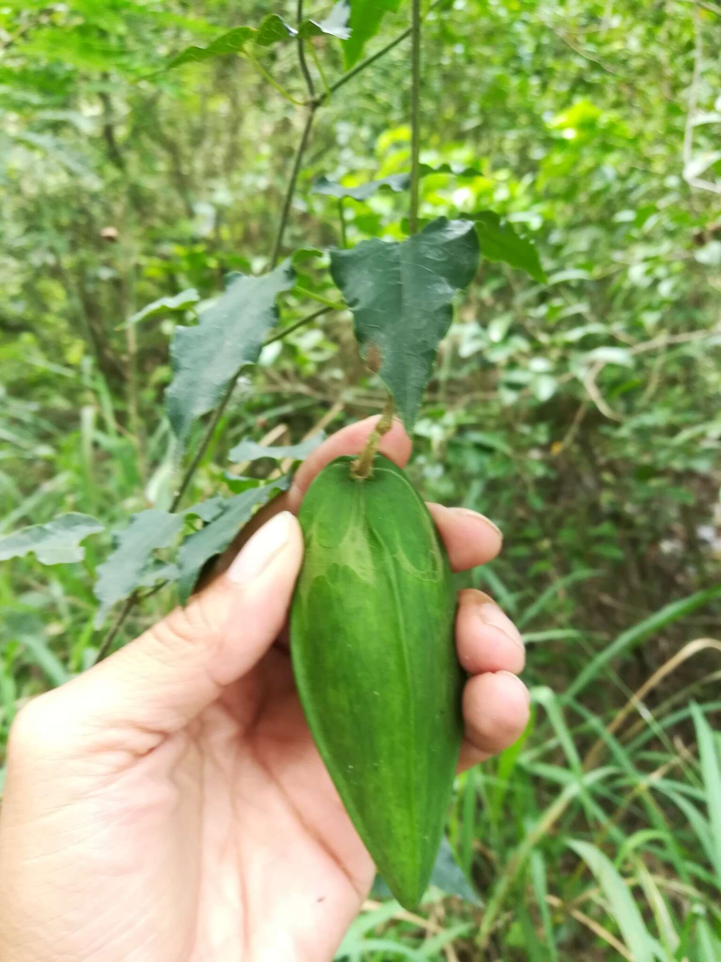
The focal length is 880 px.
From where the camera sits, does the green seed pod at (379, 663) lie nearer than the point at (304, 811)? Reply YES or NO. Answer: YES
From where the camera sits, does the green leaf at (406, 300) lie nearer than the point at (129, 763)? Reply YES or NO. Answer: YES
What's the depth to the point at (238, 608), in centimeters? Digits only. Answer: 25.5
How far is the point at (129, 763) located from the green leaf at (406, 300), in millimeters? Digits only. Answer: 167
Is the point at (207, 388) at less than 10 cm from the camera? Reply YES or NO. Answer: NO
